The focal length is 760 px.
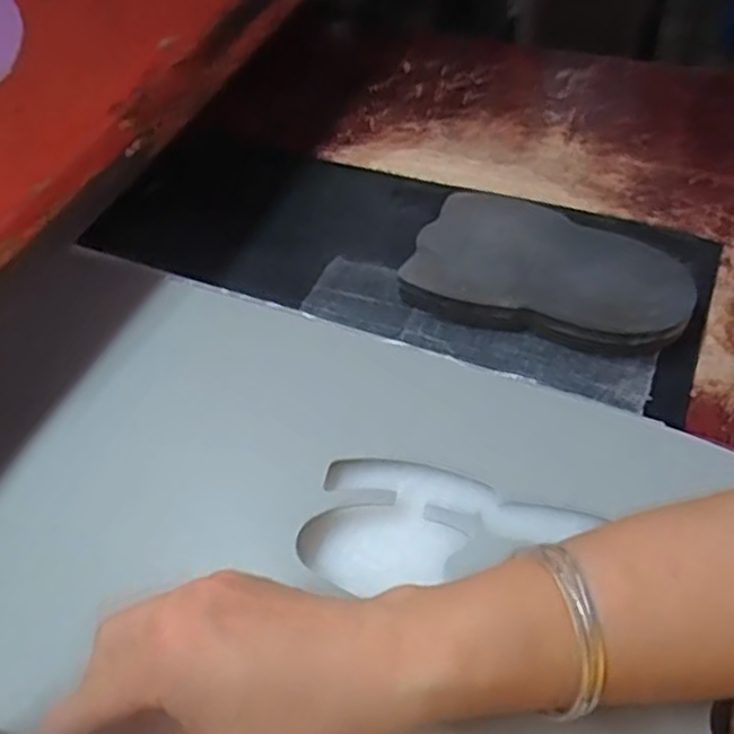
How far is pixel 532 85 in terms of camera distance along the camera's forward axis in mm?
727

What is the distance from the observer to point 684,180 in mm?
622

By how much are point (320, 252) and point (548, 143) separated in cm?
23.2

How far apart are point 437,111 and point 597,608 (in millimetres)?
546

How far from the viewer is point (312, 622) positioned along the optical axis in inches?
10.20

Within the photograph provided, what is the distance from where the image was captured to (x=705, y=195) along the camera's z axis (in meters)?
0.604

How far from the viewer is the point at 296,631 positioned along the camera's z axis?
25.3 centimetres

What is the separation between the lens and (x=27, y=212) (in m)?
0.437

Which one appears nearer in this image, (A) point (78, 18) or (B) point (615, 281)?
(A) point (78, 18)

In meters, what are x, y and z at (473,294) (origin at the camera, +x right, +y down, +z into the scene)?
(0.071, -0.048, 0.503)

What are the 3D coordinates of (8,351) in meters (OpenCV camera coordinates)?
(-0.231, -0.010, 0.491)

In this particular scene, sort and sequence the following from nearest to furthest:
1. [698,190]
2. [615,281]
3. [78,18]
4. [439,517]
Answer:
1. [439,517]
2. [78,18]
3. [615,281]
4. [698,190]

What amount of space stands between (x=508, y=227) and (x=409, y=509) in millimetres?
251

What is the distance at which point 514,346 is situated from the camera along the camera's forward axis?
0.507 meters

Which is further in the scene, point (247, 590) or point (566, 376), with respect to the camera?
point (566, 376)

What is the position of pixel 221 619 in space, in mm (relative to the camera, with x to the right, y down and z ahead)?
(-48, 83, 250)

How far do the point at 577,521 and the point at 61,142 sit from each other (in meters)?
0.362

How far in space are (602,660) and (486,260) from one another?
315 millimetres

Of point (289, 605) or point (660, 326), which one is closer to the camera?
point (289, 605)

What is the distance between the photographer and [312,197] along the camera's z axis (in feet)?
2.086

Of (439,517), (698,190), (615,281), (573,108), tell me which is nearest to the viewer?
(439,517)

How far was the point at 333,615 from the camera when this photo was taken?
26.5 centimetres

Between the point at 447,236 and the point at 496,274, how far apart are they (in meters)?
0.051
